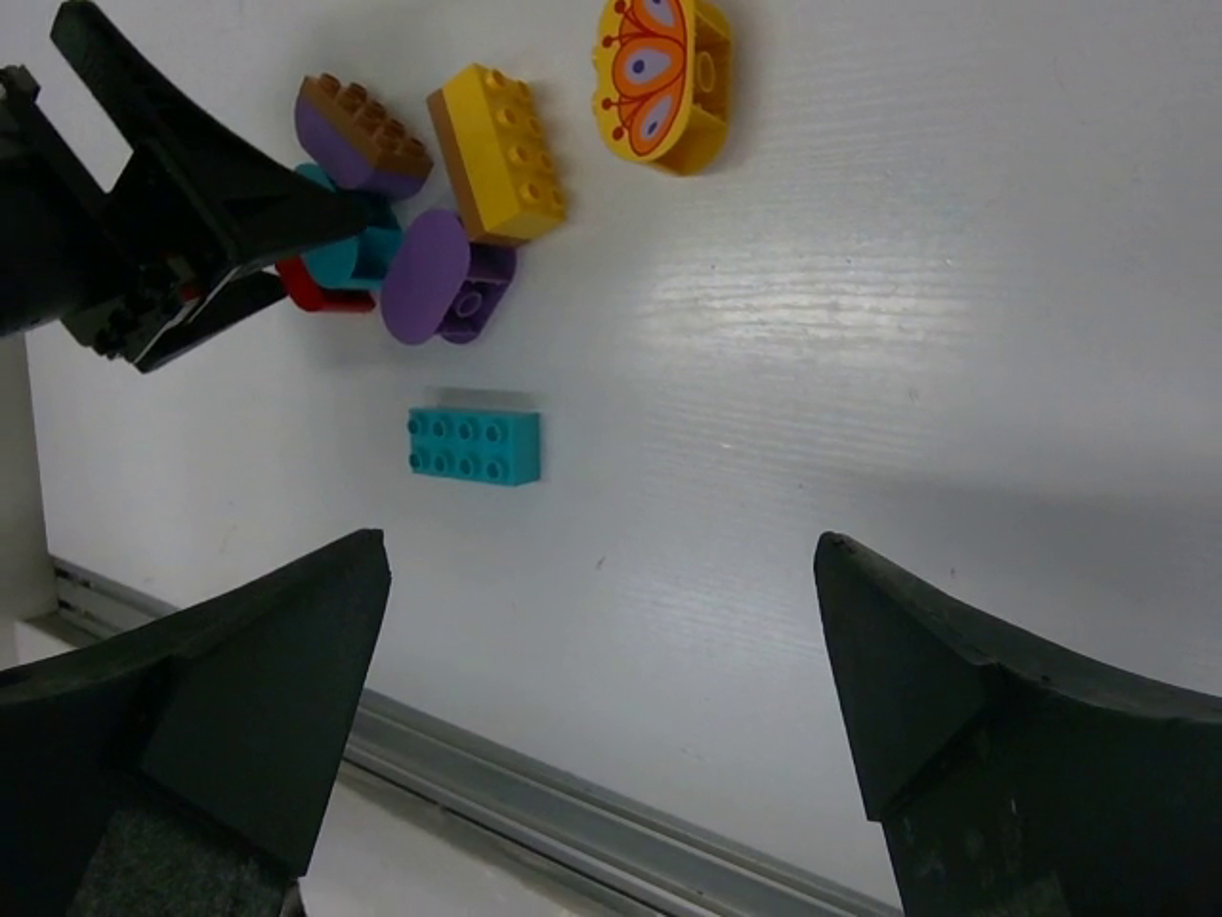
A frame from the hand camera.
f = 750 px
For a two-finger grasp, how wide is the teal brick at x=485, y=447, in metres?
Around 0.031 m

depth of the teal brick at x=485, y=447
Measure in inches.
Around 13.1 in

